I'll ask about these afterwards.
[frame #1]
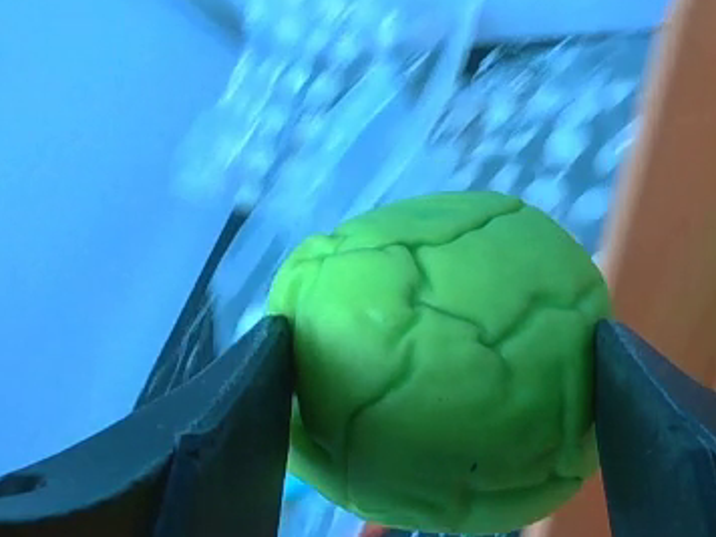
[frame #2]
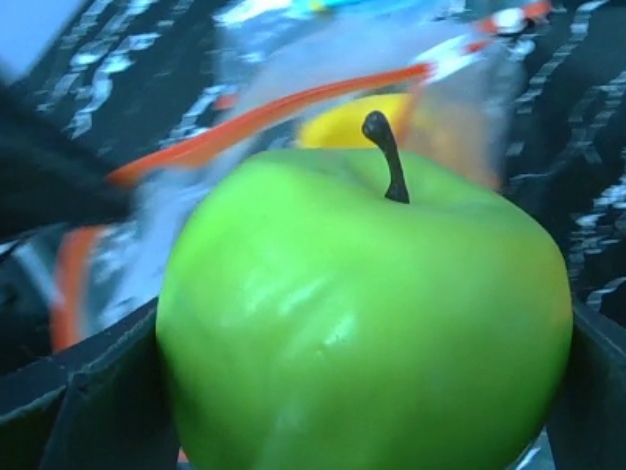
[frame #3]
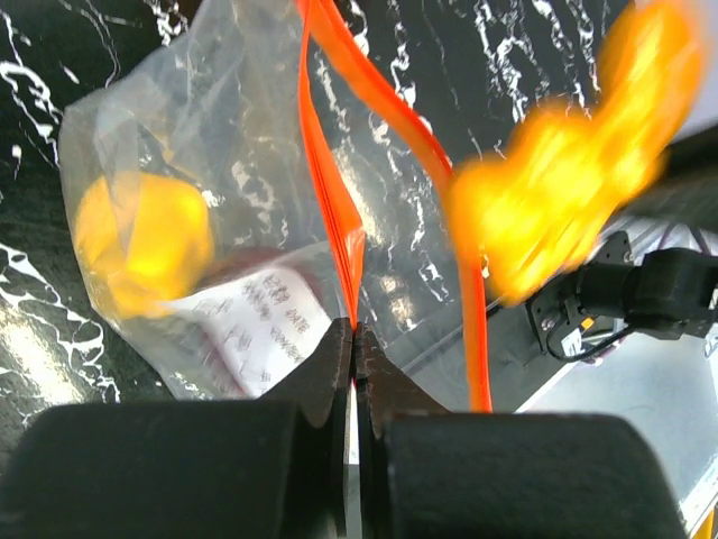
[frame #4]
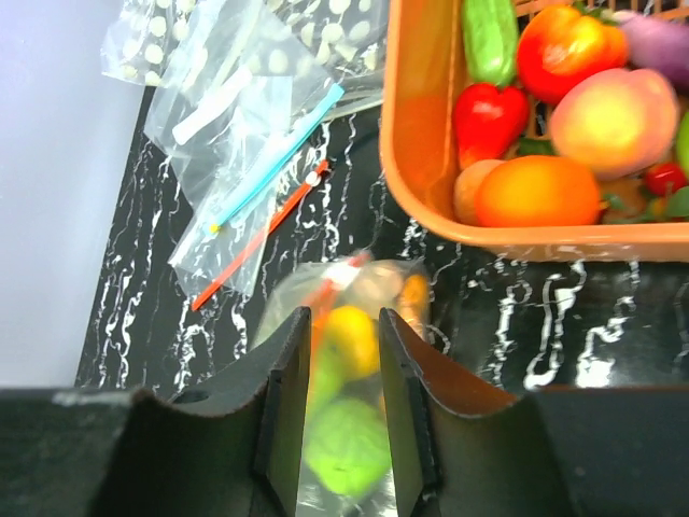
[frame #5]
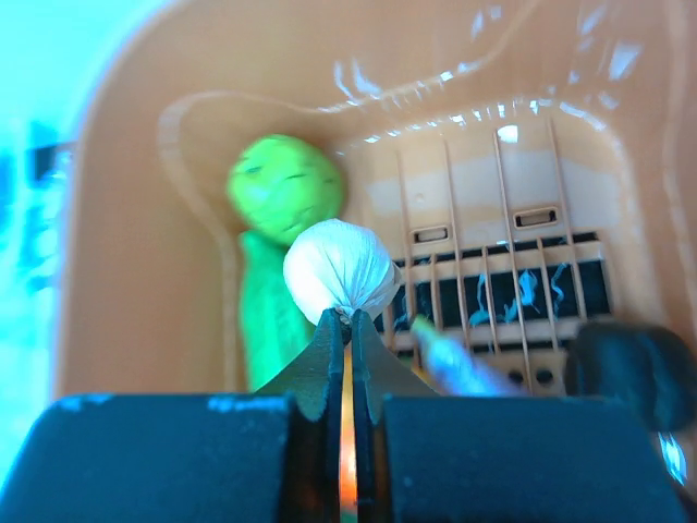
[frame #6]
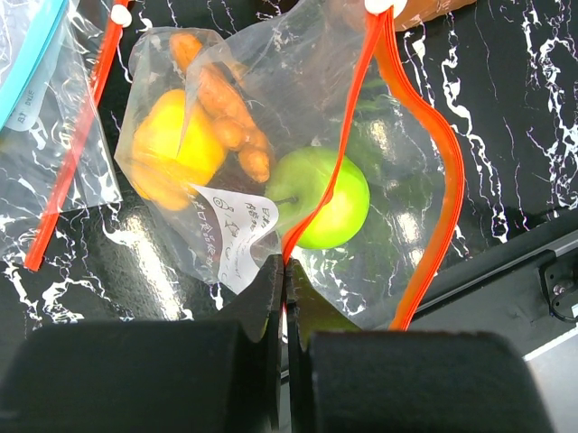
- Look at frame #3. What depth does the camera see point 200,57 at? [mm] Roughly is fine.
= 315
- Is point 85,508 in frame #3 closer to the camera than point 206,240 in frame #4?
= Yes
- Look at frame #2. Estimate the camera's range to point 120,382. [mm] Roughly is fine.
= 104
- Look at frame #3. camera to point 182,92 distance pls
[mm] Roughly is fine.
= 311
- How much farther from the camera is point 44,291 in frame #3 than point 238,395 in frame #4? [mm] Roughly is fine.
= 206
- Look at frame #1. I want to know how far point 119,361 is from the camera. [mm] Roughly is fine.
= 829
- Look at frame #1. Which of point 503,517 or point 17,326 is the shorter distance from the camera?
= point 503,517
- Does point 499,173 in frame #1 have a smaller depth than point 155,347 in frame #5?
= No
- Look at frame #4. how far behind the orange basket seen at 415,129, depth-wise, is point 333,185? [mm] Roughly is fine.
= 190
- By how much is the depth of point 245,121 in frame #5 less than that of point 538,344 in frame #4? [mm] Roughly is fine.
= 109
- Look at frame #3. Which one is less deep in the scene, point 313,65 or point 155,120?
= point 155,120
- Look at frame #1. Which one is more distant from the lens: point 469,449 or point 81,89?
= point 81,89
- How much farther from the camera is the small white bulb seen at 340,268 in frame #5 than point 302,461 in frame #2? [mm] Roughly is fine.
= 49
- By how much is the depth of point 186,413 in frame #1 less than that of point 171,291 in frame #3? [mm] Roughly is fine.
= 173
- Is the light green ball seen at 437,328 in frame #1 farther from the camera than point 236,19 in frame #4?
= No
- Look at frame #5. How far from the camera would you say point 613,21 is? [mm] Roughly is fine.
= 178
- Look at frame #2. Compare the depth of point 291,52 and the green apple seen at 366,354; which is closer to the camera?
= green apple seen at 366,354
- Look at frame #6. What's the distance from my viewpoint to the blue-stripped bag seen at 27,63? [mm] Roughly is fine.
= 282
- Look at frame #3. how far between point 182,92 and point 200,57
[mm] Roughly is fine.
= 30
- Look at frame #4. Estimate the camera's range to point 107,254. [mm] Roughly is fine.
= 687
